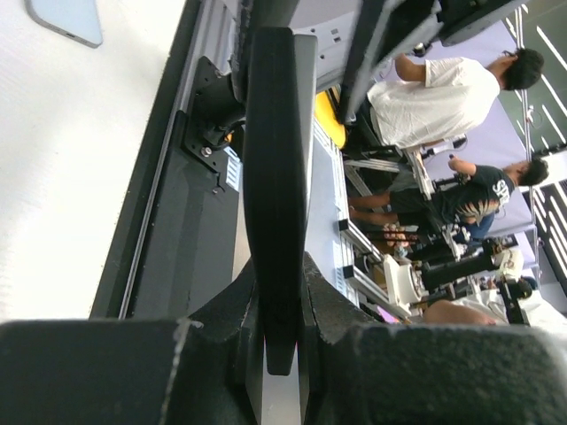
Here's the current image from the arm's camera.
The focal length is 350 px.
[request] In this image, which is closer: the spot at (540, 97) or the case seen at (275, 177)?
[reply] It's the case seen at (275, 177).
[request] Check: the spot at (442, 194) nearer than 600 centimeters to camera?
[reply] yep
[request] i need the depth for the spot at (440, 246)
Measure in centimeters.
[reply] Its depth is about 325.1 centimeters.
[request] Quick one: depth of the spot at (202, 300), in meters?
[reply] Roughly 0.396 meters from the viewpoint.
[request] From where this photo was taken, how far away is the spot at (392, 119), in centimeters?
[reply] Roughly 194.3 centimeters from the viewpoint.
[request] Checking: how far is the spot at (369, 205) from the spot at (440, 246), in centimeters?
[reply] Roughly 77.2 centimeters.
